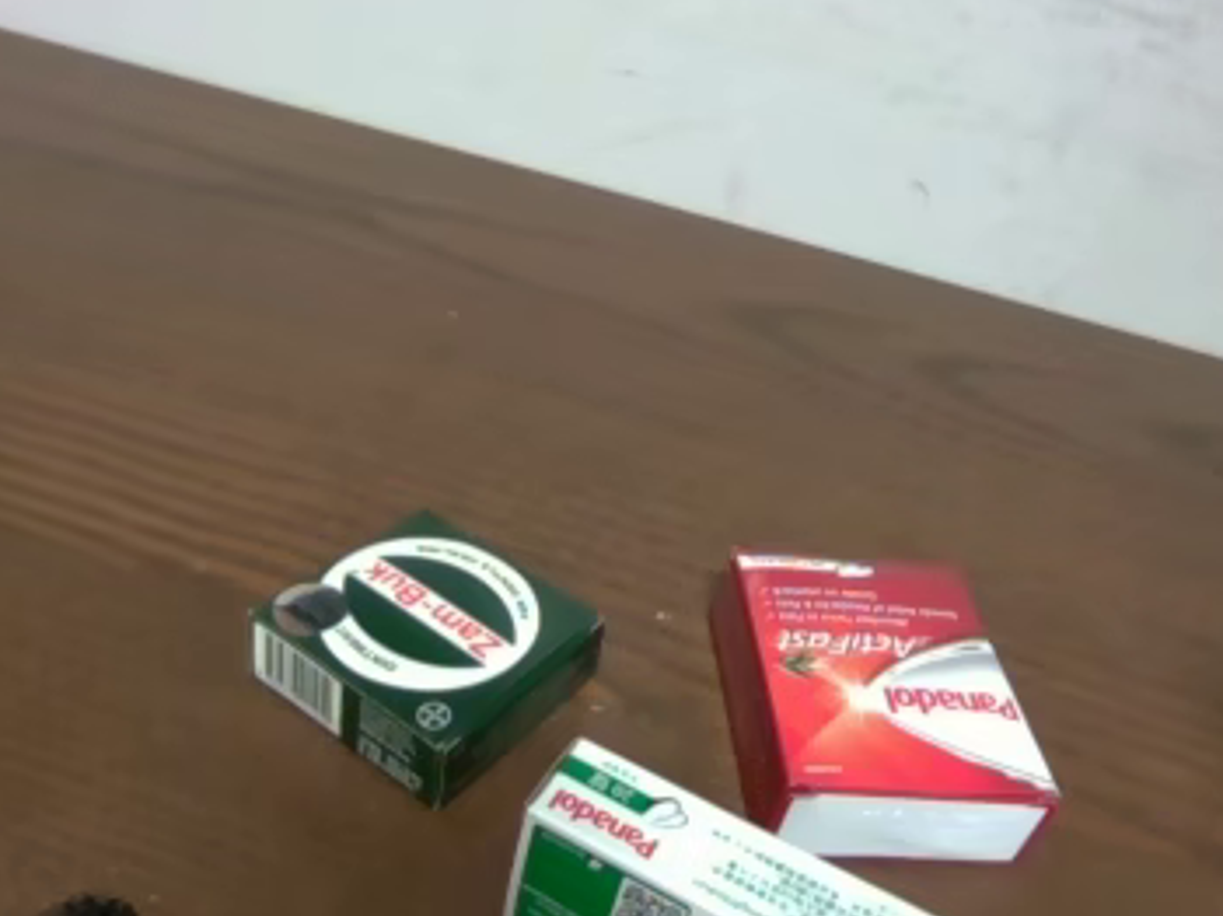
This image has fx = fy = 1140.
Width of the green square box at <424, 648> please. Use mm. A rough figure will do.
~67 millimetres.
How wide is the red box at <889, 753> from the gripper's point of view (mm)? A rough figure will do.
~77 millimetres.
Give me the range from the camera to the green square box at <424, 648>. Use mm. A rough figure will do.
~279 millimetres.
